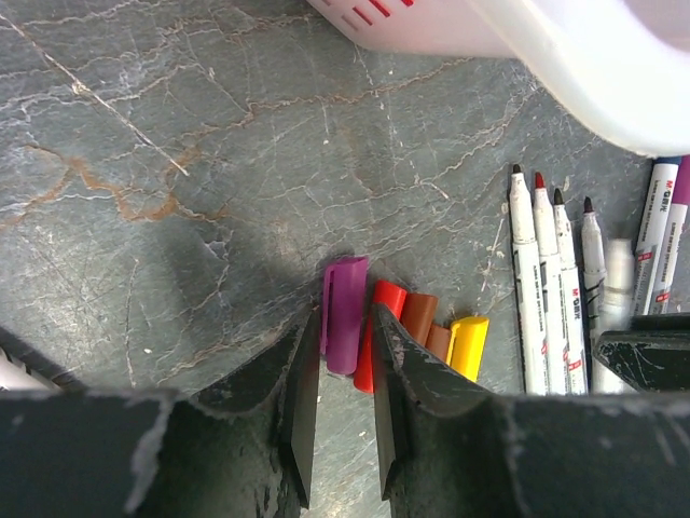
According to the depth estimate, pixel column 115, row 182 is 12.3 centimetres from the camera.
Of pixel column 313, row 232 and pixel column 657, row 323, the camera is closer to pixel column 313, row 232.
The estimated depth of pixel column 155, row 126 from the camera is 12.4 centimetres.
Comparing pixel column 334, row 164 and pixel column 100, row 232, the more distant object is pixel column 334, row 164.
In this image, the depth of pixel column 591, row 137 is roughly 19.2 centimetres.
